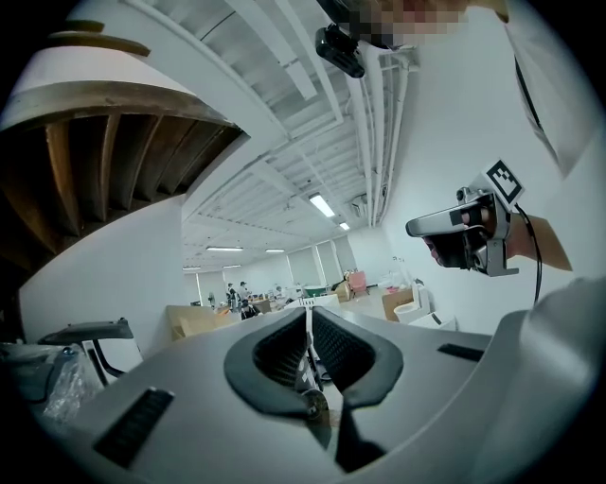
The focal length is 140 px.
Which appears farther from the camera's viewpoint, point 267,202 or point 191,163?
point 267,202

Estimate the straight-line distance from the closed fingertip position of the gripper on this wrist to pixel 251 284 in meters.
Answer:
5.372

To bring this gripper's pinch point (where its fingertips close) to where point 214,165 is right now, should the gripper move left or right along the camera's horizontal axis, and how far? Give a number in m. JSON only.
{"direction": "left", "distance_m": 0.923}

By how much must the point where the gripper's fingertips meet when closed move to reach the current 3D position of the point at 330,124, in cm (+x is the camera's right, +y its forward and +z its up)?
(20.1, 84.7, 98.8)

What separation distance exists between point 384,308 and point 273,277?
3729 mm

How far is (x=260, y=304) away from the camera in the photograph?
13.575 feet

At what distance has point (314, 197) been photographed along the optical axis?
2104 millimetres

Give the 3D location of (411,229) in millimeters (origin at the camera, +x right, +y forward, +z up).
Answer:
(148, 172, 15)

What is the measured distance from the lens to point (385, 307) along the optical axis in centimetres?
241.7

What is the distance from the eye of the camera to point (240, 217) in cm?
282.1

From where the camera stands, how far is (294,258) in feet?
17.404

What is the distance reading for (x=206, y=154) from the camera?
1.142 m

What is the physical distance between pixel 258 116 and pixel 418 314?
3.206 metres

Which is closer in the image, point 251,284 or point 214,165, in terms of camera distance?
point 214,165

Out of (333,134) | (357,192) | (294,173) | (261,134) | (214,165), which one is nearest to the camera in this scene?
(261,134)

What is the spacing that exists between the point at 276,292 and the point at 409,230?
5.280 meters

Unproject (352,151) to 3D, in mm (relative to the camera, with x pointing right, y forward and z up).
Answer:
(663, 1748, 1231)

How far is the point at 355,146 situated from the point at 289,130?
1.049 meters

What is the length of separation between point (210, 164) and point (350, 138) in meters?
1.652

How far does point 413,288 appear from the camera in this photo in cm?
219.2

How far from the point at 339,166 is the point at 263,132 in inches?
54.55

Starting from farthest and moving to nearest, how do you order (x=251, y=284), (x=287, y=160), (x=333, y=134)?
(x=251, y=284)
(x=287, y=160)
(x=333, y=134)

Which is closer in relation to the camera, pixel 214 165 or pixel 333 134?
pixel 214 165

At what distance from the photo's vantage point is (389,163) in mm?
1646

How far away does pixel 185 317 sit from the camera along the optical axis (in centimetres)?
87.4

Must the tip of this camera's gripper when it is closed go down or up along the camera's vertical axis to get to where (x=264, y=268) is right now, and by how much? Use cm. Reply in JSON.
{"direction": "down", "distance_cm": 100.7}

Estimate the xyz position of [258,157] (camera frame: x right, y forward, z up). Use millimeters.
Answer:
(-459, 1252, 814)
